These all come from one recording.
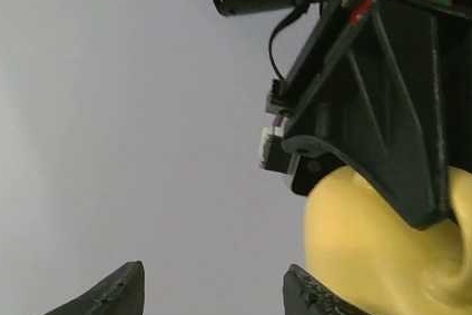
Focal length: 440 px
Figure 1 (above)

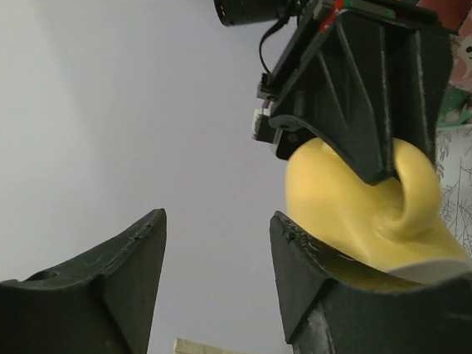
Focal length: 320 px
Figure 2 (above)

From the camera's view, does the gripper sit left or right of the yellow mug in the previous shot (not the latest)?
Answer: left
